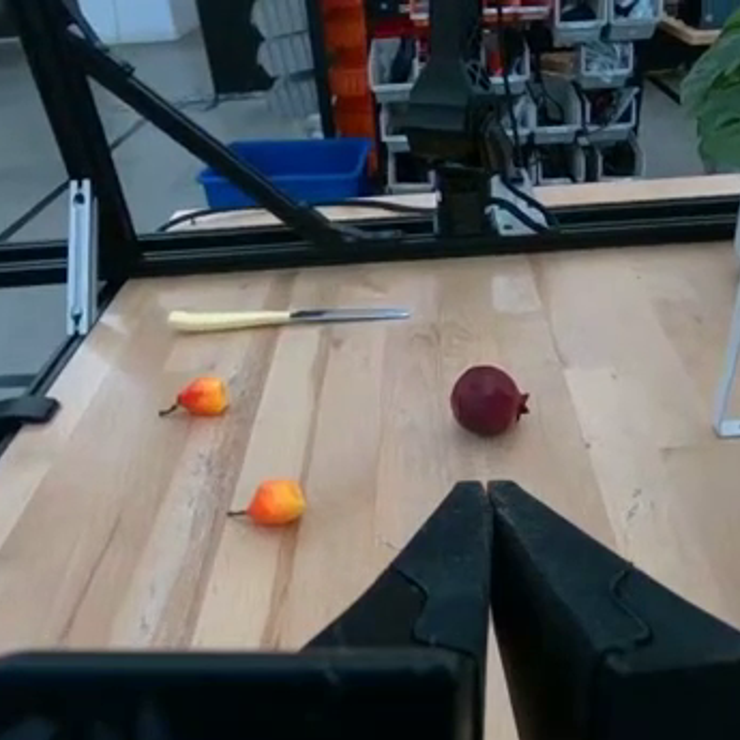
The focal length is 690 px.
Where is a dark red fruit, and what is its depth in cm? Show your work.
Position in the image: (487, 400)
Endpoints: (461, 374), (510, 428)
Apparent span = sqrt((510 - 461)^2 + (428 - 374)^2) = 73 px
Actual span ≈ 4.9 cm
Depth = focal length * actual span / apparent span = 690 * 4.9 / 73 = 46.3 cm
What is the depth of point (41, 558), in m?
0.416
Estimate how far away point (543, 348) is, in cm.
56.6
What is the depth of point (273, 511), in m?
0.414
